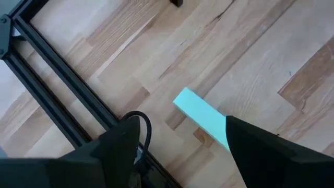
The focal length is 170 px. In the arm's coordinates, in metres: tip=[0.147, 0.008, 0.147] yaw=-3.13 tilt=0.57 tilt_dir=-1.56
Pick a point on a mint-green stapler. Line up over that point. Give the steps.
Mint-green stapler: pixel (201, 112)
Going straight down, the gripper lands at: (175, 130)
Gap right in the picture ≈ 0.029 m
Gap up in the picture ≈ 0.019 m
Picture right, in the arm's axes = (cos(yaw), sin(yaw)) = (cos(-3.13), sin(-3.13)) = (-1.000, -0.012)
Picture up, in the arm's axes = (-sin(yaw), cos(yaw)) = (0.012, -1.000)
Move = gap right × picture right + gap up × picture up = 0.029 × (-1.000, -0.012) + 0.019 × (0.012, -1.000) = (-0.029, -0.019) m
Goal = tip + move = (0.147, 0.008) + (-0.029, -0.019) = (0.118, -0.011) m
Length of the move = √((-0.029)² + (-0.019)²) = 0.035 m
Already lined up (within 0.02 m)? 0.035 ≥ 0.02, so no
